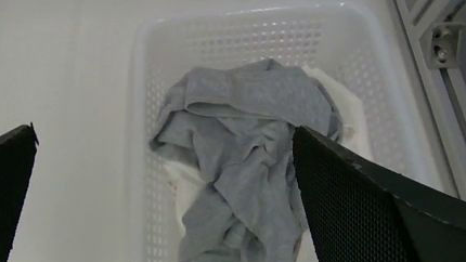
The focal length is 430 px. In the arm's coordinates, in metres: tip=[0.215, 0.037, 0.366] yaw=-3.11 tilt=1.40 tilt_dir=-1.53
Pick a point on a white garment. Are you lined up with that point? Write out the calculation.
White garment: pixel (186, 182)
Going straight down, the gripper lands at: (193, 240)
Error right in the picture: about -0.005 m
Error up in the picture: about 0.054 m
Picture right, in the arm's axes = (cos(yaw), sin(yaw)) = (cos(-3.11), sin(-3.11)) = (-1.000, -0.032)
Picture up, in the arm's axes = (-sin(yaw), cos(yaw)) = (0.032, -1.000)
Move = error right * picture right + error up * picture up = -0.005 * (-1.000, -0.032) + 0.054 * (0.032, -1.000) = (0.007, -0.054) m
New position = tip + move = (0.215, 0.037) + (0.007, -0.054) = (0.222, -0.017) m
Distance to move = sqrt(0.007^2 + (-0.054)^2) = 0.054 m
Lined up (within 0.02 m)? 0.054 >= 0.02, so no
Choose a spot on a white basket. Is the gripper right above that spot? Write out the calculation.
White basket: pixel (334, 37)
Going straight down, the gripper lands at: (193, 240)
Error right in the picture: about 0.169 m
Error up in the picture: about 0.225 m
Picture right, in the arm's axes = (cos(yaw), sin(yaw)) = (cos(-3.11), sin(-3.11)) = (-1.000, -0.032)
Picture up, in the arm's axes = (-sin(yaw), cos(yaw)) = (0.032, -1.000)
Move = error right * picture right + error up * picture up = 0.169 * (-1.000, -0.032) + 0.225 * (0.032, -1.000) = (-0.162, -0.230) m
New position = tip + move = (0.215, 0.037) + (-0.162, -0.230) = (0.053, -0.193) m
Distance to move = sqrt((-0.162)^2 + (-0.230)^2) = 0.281 m
Lined up (within 0.02 m)? 0.281 >= 0.02, so no
